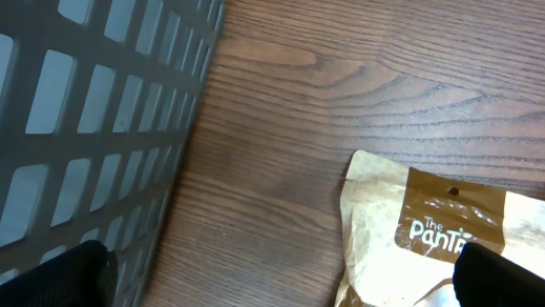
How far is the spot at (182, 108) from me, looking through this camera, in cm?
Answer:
25.3 centimetres
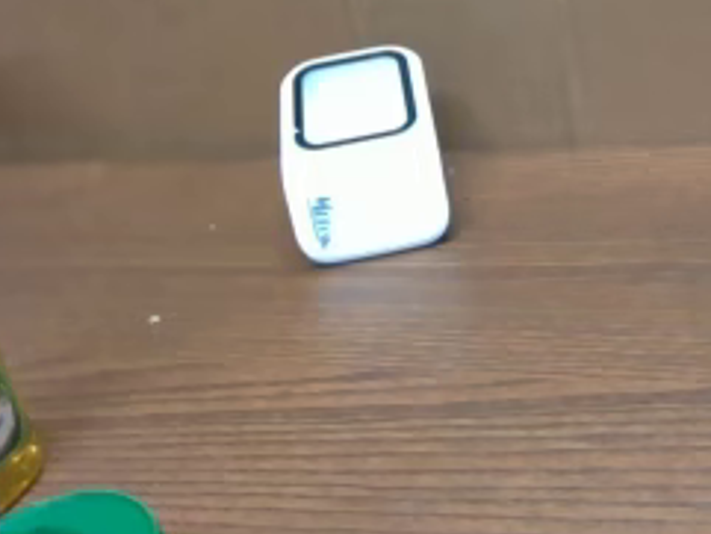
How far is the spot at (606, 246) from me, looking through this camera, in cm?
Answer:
51.2 centimetres
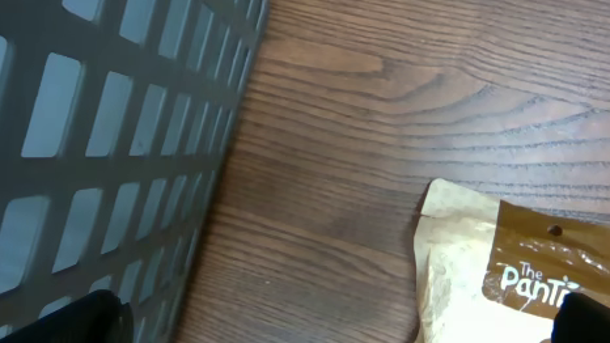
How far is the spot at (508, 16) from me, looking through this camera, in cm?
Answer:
25.8 centimetres
